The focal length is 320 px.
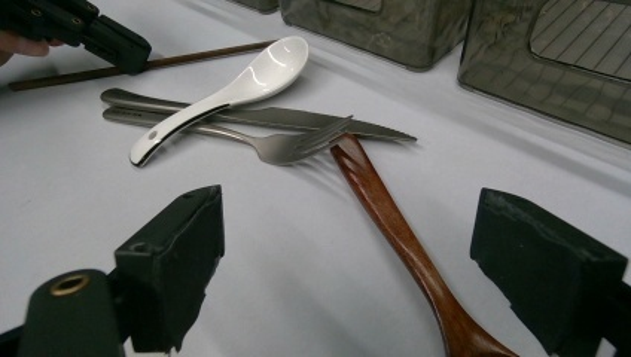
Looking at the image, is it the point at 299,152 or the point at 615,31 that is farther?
the point at 615,31

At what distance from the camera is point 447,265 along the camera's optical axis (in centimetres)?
13.1

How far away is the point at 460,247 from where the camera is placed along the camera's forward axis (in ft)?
0.442

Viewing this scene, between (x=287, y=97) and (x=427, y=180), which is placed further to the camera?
(x=287, y=97)

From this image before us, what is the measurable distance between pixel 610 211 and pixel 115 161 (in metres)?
0.259

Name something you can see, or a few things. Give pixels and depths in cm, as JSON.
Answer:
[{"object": "wooden spoon", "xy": [395, 229], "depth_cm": 14.0}]

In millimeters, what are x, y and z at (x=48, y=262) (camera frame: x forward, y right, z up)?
(159, -132, -42)

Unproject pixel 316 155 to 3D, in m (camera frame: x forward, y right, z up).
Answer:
(0.180, 0.001, 0.013)

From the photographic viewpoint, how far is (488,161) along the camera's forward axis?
0.161 metres

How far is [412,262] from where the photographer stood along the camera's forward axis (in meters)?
0.129

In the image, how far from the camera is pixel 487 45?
17.4 centimetres

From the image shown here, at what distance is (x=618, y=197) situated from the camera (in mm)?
138

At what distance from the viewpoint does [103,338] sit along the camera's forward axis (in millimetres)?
46

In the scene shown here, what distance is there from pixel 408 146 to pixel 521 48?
7.4 centimetres

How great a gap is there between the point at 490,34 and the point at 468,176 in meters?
0.079

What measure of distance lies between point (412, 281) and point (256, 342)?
0.213ft

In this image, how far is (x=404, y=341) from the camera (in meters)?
0.115

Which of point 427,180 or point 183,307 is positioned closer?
point 183,307
